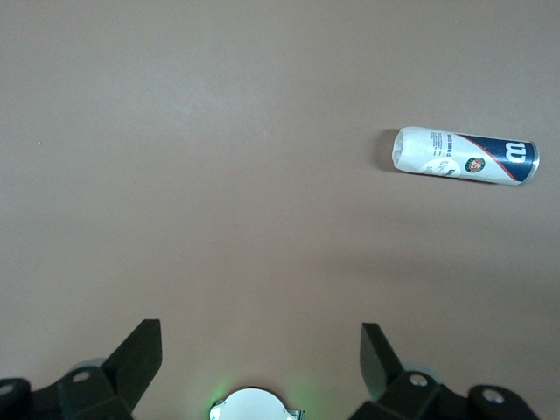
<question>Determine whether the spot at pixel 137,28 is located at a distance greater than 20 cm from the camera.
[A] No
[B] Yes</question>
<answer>[B] Yes</answer>
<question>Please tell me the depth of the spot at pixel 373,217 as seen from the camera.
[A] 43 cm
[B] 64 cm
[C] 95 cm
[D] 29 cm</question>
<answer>[B] 64 cm</answer>
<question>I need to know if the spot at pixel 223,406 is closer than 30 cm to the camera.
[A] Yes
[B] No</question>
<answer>[B] No</answer>
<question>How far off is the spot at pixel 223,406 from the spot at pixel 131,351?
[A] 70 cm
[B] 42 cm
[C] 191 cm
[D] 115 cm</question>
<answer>[A] 70 cm</answer>
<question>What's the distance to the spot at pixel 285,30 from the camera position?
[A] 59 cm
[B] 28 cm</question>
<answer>[A] 59 cm</answer>
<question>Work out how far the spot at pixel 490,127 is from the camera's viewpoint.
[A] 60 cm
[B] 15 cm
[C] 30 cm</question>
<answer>[A] 60 cm</answer>
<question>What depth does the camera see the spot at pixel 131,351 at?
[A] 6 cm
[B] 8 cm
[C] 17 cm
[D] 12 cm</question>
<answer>[D] 12 cm</answer>
